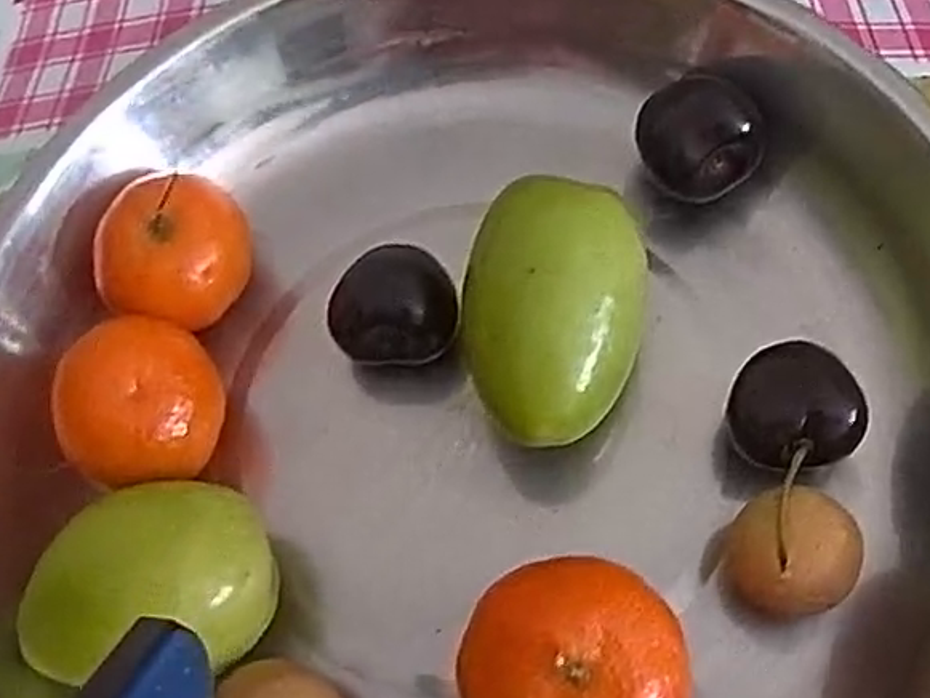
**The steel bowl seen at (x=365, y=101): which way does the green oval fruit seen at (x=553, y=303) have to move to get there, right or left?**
left

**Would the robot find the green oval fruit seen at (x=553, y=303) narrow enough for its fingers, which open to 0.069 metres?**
yes

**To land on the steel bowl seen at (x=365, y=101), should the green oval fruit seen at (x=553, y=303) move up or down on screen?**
up

